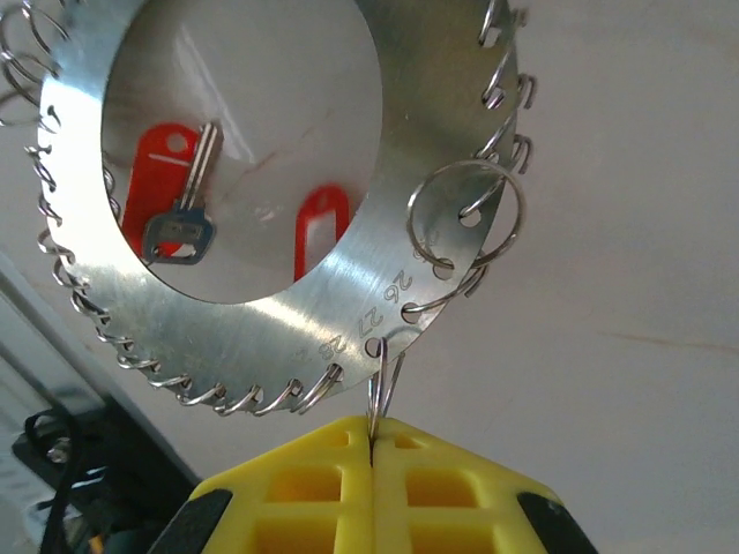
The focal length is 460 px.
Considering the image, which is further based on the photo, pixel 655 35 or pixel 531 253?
pixel 531 253

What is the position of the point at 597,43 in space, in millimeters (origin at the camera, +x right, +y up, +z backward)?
(66, 67, -130)

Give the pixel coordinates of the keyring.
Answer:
(346, 287)

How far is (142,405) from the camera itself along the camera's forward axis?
0.728 ft

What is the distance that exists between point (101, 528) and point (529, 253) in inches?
10.93

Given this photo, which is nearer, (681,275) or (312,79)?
(312,79)

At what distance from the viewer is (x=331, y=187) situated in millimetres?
157

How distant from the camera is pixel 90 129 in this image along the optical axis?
0.130m

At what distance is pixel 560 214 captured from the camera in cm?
15.7

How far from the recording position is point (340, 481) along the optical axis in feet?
0.233

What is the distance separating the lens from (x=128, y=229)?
138 millimetres

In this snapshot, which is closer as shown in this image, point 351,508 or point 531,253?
point 351,508

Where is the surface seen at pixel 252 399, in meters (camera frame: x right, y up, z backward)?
(-0.027, -0.029, -0.108)

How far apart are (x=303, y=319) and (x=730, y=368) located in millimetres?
189

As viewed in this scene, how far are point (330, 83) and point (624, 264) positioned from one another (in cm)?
12.2

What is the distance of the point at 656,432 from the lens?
20.9cm

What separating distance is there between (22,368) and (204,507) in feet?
0.701

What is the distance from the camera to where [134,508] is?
10.04 inches
